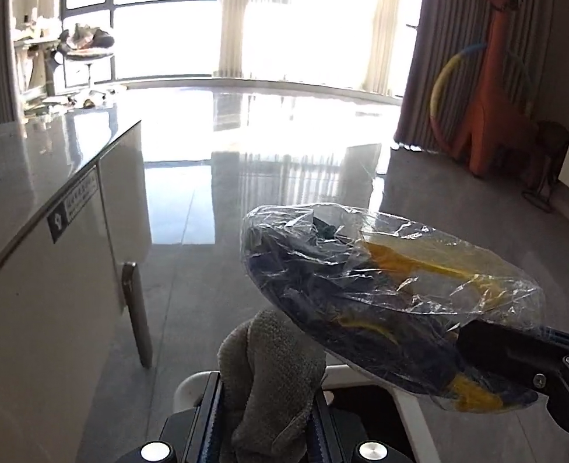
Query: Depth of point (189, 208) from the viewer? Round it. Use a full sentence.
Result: The estimated depth of point (189, 208) from the camera is 114 cm.
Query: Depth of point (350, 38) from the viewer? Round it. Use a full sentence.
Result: The estimated depth of point (350, 38) from the camera is 331 cm.
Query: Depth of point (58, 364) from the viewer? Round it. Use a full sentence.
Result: The estimated depth of point (58, 364) from the camera is 27 cm.
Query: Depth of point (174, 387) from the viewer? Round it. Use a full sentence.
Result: The estimated depth of point (174, 387) from the camera is 56 cm.
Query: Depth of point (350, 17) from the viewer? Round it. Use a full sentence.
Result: The estimated depth of point (350, 17) from the camera is 319 cm.
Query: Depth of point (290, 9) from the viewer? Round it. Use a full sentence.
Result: The estimated depth of point (290, 9) from the camera is 312 cm.
